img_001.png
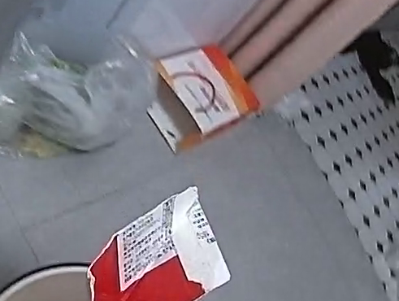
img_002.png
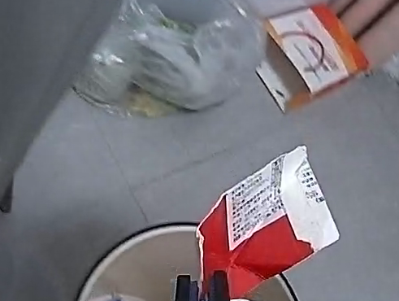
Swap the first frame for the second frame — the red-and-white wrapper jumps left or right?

right

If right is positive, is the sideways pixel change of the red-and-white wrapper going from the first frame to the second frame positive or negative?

positive

